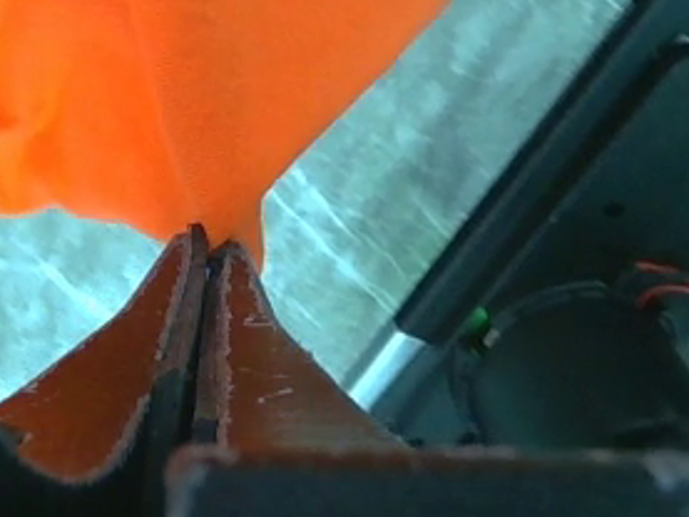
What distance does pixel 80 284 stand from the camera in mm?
281

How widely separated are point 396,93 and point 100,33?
0.265 ft

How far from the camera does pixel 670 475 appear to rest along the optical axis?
0.116 ft

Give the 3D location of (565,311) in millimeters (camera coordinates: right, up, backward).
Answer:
(62, -14, -287)

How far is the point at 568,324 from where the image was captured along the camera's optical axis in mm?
283

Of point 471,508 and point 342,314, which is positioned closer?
point 471,508

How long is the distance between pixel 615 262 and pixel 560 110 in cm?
5.2

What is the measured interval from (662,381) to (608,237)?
1.86 inches

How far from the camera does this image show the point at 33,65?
0.760 ft

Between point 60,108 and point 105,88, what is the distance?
0.043 feet

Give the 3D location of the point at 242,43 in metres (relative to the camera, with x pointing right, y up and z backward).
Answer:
(-0.024, 0.051, -0.226)

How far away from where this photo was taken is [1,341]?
0.288m

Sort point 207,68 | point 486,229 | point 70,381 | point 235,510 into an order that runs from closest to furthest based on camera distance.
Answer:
point 235,510 → point 70,381 → point 207,68 → point 486,229

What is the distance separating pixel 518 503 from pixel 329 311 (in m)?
0.269

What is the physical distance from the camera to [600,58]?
0.874 feet

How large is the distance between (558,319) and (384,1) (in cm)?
10.7

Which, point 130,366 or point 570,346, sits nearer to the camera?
point 130,366

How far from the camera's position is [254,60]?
22.9 centimetres

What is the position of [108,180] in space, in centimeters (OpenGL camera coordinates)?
(-6.1, 2.0, -24.6)

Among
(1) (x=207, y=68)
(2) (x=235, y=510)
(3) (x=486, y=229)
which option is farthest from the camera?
(3) (x=486, y=229)

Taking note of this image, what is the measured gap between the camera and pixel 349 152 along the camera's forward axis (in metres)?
0.270

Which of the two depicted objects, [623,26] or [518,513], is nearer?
[518,513]

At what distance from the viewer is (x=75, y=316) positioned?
0.943ft
